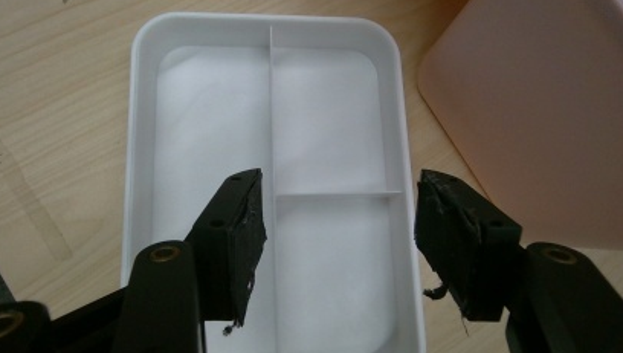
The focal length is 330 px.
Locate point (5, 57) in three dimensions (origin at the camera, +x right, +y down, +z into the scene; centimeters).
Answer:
(-18.8, -7.3, 20.4)

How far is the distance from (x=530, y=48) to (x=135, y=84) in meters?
0.200

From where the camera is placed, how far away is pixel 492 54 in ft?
0.531

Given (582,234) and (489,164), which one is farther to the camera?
(489,164)

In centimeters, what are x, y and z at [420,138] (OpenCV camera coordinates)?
(7.5, -2.6, 22.8)

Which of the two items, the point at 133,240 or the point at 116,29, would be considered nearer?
the point at 133,240

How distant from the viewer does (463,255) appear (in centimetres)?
7.7

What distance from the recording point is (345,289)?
0.206 m

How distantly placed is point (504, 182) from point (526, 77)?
7.1 cm

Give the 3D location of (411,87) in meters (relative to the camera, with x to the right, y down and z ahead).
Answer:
(0.070, -0.062, 0.233)

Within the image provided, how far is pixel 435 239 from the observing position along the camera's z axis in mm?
91

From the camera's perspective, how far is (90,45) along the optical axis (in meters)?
0.211

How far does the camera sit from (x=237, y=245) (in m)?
0.075

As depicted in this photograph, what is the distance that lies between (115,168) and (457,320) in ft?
0.769

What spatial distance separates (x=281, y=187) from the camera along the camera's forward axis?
8.33 inches

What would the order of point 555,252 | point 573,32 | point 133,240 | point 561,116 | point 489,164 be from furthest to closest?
point 489,164, point 133,240, point 561,116, point 573,32, point 555,252

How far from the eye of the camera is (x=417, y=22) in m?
0.243

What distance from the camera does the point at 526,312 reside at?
65mm

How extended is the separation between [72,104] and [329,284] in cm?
19.4

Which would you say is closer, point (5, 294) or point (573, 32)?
point (573, 32)

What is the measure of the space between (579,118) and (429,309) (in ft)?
0.447

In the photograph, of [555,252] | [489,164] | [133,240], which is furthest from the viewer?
[489,164]

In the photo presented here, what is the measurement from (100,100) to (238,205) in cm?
17.7
